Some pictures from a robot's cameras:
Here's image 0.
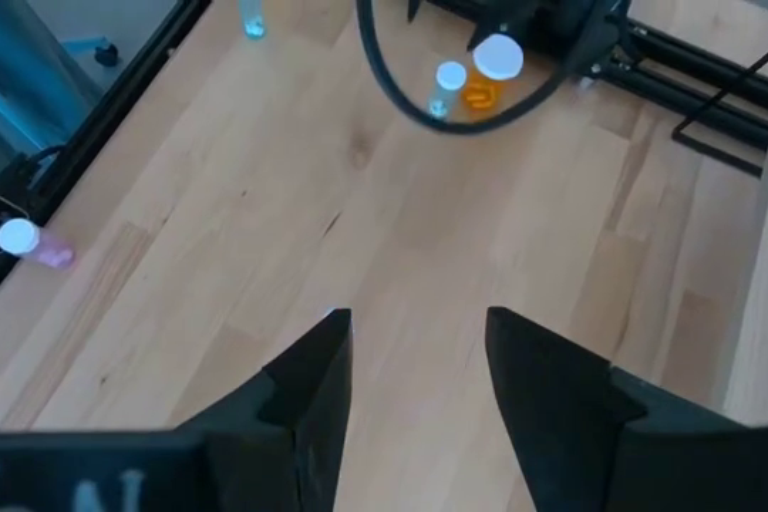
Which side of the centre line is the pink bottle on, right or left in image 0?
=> left
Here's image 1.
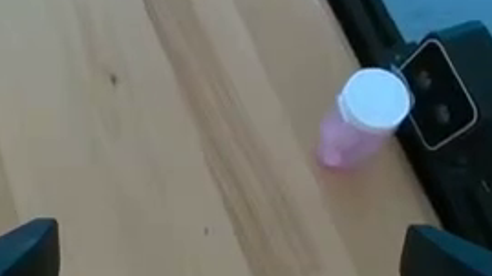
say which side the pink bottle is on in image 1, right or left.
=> right
